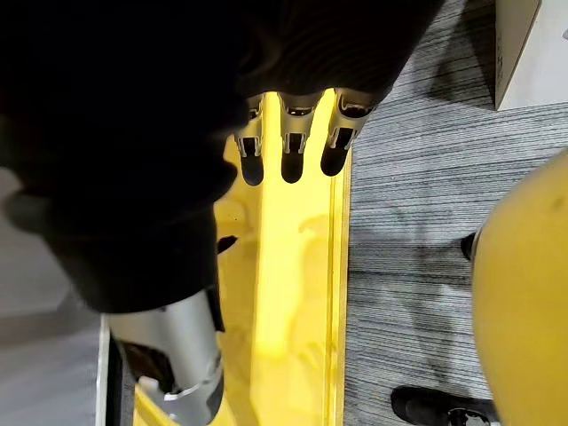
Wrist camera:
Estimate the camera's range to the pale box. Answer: Roughly 32.0 cm
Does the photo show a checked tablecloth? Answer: No
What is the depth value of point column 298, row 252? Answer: Roughly 44.4 cm
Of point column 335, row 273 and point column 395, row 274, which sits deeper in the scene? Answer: Point column 395, row 274
